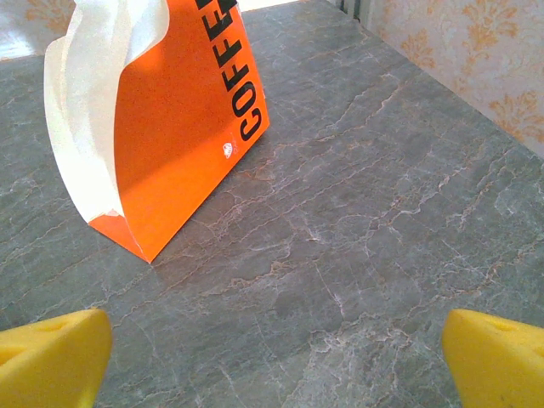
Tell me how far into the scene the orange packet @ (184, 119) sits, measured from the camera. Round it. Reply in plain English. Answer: The orange packet @ (184, 119) has a depth from the camera of 17 cm.
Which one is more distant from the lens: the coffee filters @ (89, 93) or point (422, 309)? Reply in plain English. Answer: Ranking the coffee filters @ (89, 93) and point (422, 309) by depth, the farther comes out as point (422, 309).
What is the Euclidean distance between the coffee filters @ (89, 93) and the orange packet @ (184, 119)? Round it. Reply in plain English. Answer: The distance of the coffee filters @ (89, 93) from the orange packet @ (184, 119) is about 5 cm.
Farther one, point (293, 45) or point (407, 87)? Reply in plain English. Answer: Of the pair point (293, 45) and point (407, 87), the one farther out is point (293, 45).
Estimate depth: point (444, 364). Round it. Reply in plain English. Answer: Point (444, 364) has a depth from the camera of 15 cm.
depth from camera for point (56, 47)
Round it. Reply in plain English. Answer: Point (56, 47) has a depth from the camera of 16 cm.
